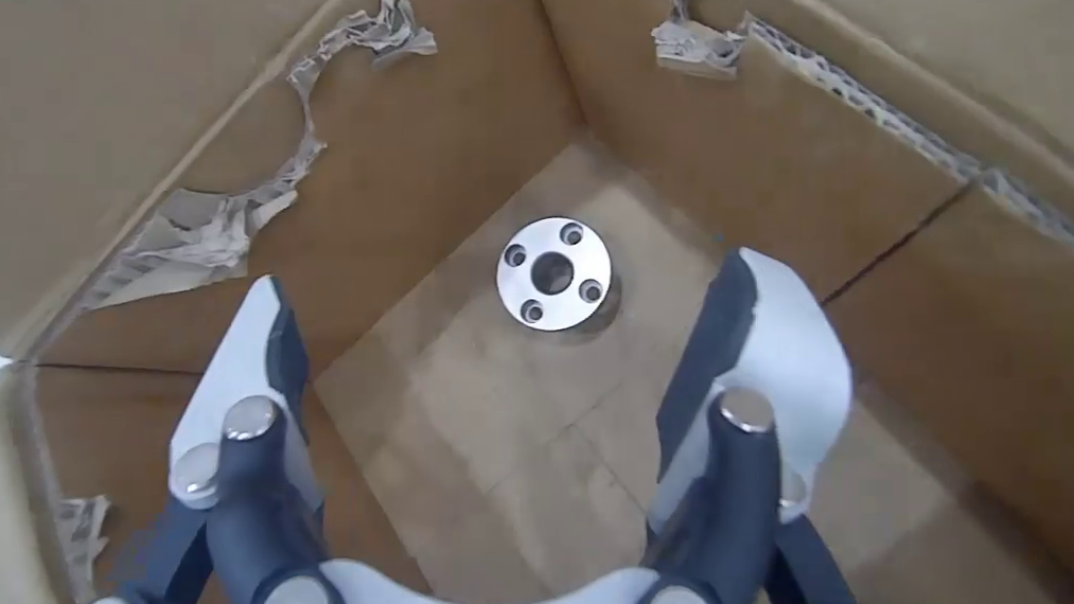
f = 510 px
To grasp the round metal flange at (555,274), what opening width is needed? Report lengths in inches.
2.1
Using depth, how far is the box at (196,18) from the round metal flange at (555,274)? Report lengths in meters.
0.173
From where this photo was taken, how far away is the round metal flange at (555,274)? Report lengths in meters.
0.251
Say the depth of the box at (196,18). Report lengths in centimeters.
14.3
